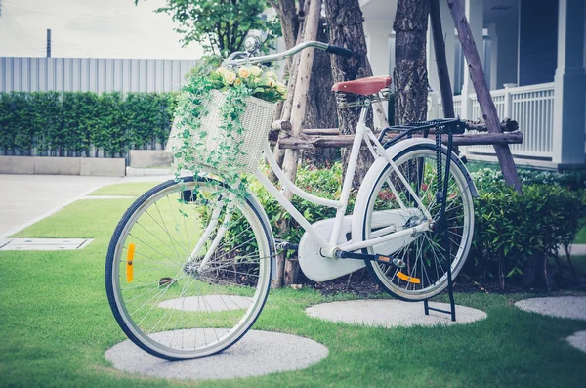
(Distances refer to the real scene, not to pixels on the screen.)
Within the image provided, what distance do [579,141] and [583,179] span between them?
399cm

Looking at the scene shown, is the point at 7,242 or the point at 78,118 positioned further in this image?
the point at 78,118

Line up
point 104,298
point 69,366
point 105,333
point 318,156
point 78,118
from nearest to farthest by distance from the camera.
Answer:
point 69,366 → point 105,333 → point 104,298 → point 318,156 → point 78,118

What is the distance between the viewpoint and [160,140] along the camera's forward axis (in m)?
17.1

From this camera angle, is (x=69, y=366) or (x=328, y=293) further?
(x=328, y=293)

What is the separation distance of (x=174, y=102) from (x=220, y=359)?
13.6 m

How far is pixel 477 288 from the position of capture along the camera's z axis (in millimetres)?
4484

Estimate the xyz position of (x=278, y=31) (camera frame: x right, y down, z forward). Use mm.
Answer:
(-271, -3099, 13430)

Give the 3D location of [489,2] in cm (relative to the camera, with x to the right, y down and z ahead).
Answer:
(440, -428, 1570)

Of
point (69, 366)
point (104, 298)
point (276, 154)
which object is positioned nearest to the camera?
point (69, 366)

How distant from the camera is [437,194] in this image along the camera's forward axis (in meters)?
3.76

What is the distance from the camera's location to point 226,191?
3125 millimetres

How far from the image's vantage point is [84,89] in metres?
18.9

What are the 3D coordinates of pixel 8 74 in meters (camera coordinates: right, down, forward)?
(-7.54, -3.16, 18.61)

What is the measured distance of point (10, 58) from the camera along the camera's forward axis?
18.6 metres

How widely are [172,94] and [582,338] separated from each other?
48.7ft

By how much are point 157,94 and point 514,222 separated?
13375 millimetres

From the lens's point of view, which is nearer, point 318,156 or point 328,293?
point 328,293

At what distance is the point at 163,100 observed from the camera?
16734 millimetres

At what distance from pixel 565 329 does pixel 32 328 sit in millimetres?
2519

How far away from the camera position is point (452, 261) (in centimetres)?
425

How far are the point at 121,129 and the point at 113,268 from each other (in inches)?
566

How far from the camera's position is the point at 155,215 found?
857 cm
